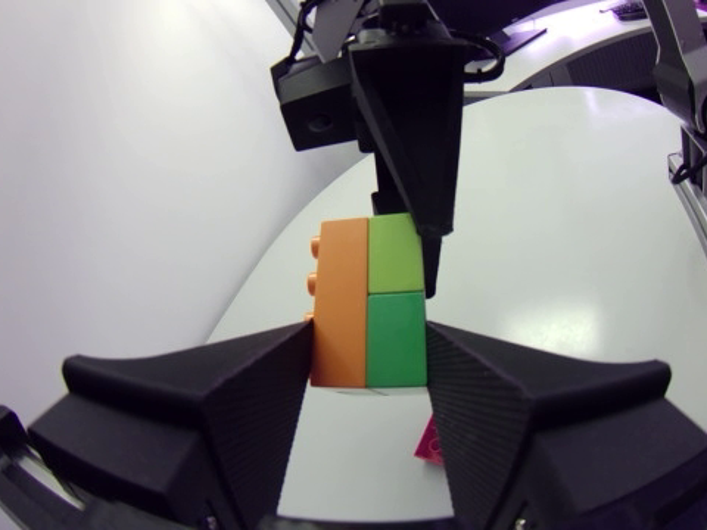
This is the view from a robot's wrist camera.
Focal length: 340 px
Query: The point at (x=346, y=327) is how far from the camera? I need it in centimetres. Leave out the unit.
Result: 10.5
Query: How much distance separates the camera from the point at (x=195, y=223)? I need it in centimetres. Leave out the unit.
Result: 73.3
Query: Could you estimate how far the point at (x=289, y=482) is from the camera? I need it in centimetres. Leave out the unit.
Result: 32.3
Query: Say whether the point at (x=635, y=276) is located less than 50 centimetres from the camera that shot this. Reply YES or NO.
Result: YES.
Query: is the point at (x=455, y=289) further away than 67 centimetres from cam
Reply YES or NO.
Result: NO.
